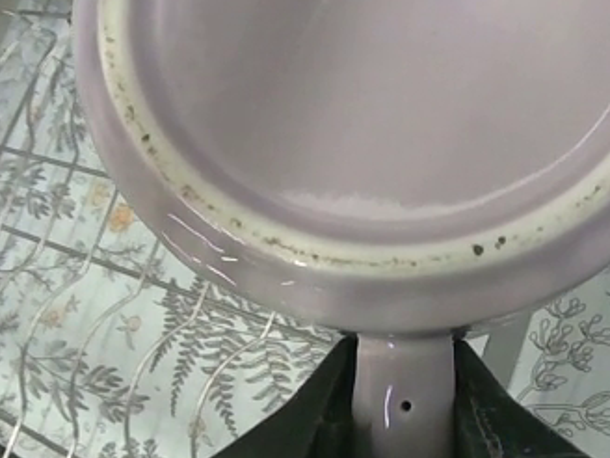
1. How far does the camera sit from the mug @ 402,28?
From the viewpoint of this photo, the mug @ 402,28 is 0.108 metres away.
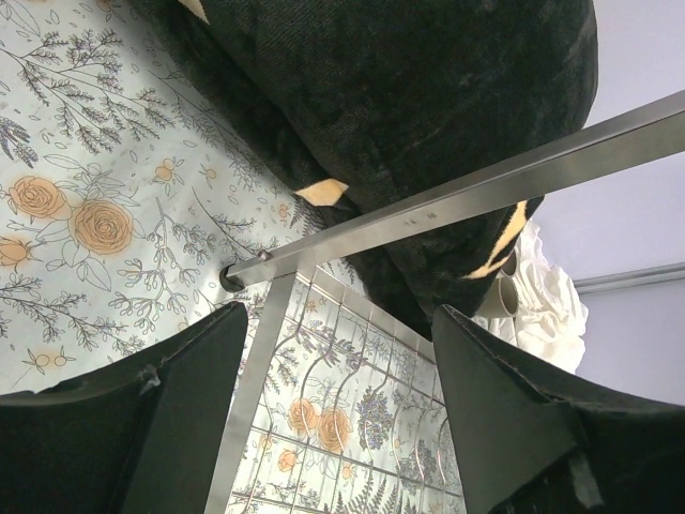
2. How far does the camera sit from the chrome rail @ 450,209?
From the viewpoint of this photo, the chrome rail @ 450,209 is 0.197 metres away.
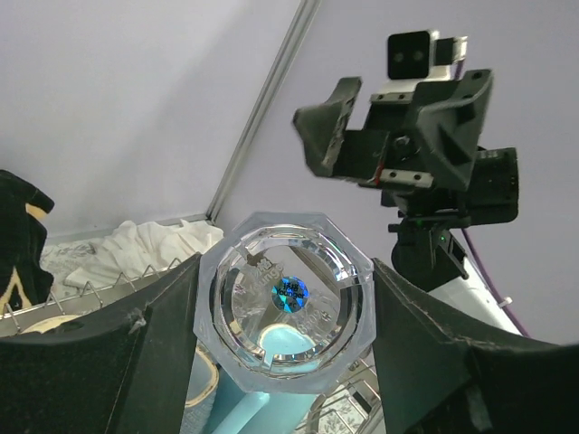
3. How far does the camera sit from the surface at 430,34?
From the viewpoint of this photo, the surface at 430,34 is 0.307 metres away.
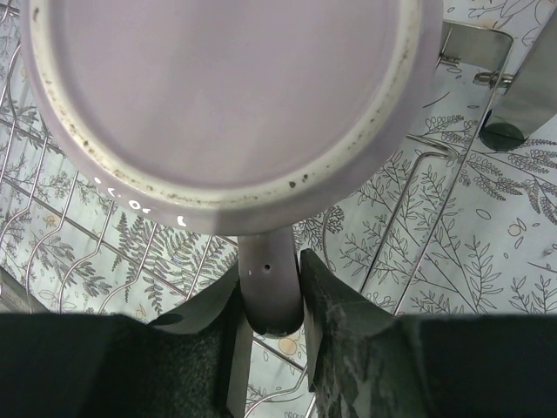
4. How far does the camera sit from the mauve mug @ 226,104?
From the viewpoint of this photo, the mauve mug @ 226,104 is 0.080 metres away.
